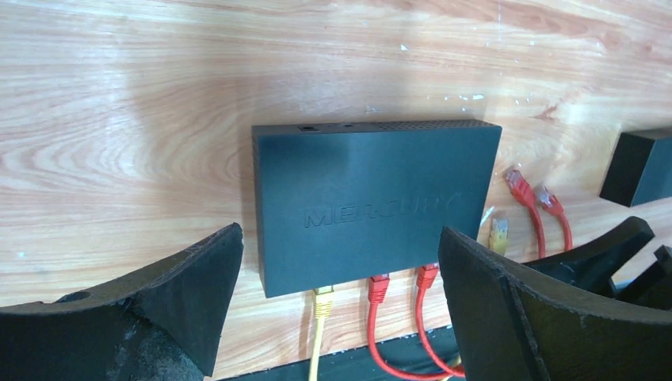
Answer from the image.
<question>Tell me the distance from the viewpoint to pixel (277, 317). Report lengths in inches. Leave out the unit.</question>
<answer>9.7</answer>
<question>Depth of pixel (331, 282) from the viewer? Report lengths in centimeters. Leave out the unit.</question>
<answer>22.0</answer>
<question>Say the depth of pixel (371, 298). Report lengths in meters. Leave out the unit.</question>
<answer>0.256</answer>
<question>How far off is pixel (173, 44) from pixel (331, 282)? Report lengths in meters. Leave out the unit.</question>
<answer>0.159</answer>
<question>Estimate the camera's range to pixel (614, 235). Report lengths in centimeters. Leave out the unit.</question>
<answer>24.6</answer>
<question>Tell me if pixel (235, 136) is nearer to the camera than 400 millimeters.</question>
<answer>yes</answer>
